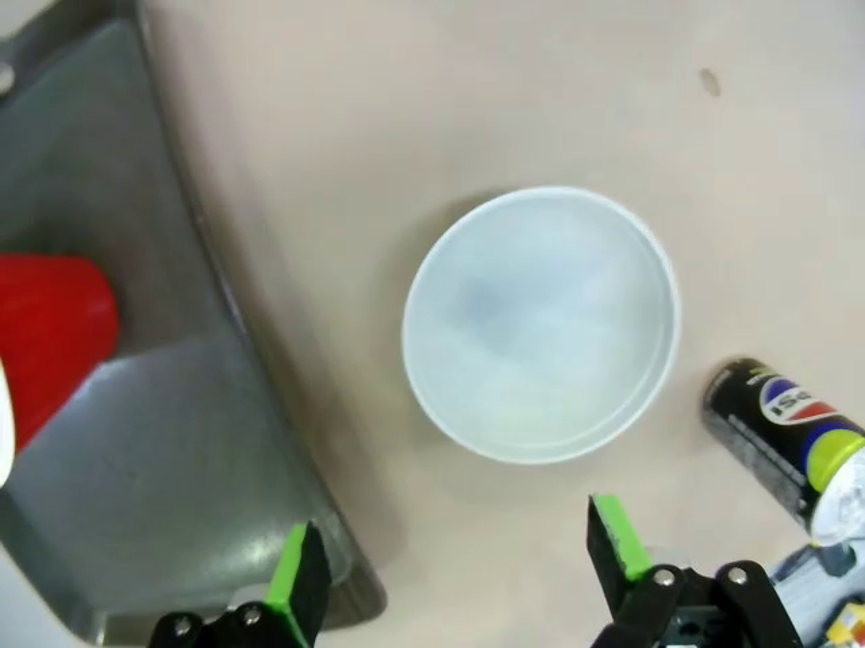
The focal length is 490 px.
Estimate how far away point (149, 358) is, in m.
0.229
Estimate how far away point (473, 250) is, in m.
0.224
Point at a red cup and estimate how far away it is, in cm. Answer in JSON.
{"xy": [58, 309], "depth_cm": 16.4}
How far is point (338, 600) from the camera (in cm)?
26.3
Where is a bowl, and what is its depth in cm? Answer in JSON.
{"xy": [542, 317], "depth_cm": 23.4}
